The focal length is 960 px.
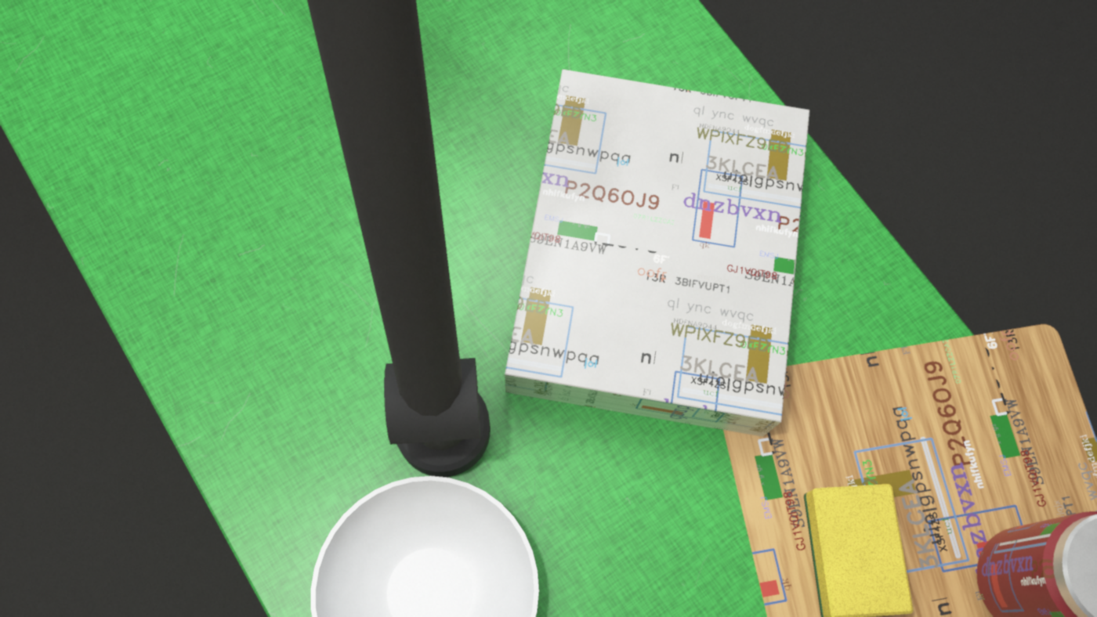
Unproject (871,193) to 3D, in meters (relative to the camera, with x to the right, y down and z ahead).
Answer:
(0.518, -0.185, 1.544)

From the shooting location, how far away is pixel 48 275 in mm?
1451

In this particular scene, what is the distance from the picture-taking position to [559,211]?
0.754m

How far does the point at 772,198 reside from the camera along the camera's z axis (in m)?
0.764

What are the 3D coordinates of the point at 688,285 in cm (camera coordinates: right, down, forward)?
(10.7, -1.8, 73.8)

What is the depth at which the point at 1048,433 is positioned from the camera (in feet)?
2.522

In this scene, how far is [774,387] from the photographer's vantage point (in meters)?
0.714

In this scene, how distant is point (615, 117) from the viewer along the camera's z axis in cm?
78.2

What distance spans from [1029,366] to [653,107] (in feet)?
1.221

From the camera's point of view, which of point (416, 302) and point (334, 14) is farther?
point (416, 302)

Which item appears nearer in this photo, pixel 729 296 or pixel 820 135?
pixel 729 296

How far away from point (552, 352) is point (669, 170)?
0.586ft

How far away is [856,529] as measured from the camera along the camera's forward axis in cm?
71.2

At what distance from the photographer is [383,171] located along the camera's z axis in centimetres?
43.4

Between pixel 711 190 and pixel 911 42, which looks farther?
pixel 911 42

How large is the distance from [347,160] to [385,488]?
1.046ft

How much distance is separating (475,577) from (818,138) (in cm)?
110.0

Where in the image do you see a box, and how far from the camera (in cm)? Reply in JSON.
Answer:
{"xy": [662, 255], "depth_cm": 74.5}
